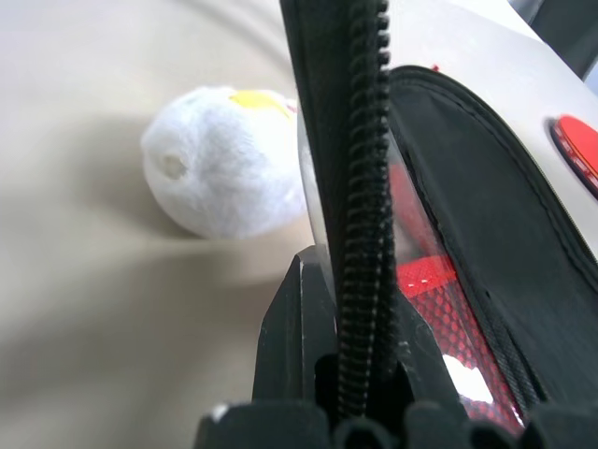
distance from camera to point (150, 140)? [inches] Maybe 4.6 in.
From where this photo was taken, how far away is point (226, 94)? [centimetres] Somewhere near 12.5 cm.
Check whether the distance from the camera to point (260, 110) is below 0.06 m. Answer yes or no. No.
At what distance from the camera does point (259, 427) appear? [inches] Close to 1.9 in.
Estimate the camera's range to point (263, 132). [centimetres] Maybe 12.2 cm.
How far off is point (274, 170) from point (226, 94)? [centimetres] The distance is about 3.1 cm.
